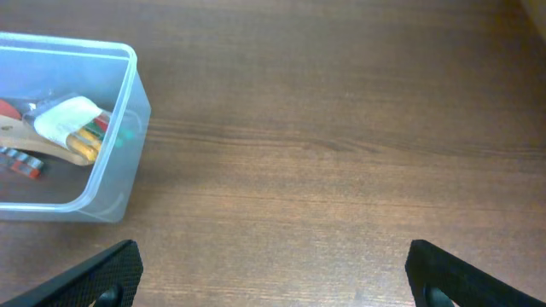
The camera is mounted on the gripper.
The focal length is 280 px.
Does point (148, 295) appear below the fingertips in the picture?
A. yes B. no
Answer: A
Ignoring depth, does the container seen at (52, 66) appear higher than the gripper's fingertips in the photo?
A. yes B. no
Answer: A
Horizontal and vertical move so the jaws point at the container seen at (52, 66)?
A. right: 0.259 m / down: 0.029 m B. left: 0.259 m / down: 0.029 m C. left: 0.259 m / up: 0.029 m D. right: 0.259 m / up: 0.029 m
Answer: C
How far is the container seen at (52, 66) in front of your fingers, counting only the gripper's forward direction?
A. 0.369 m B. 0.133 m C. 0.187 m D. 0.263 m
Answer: D
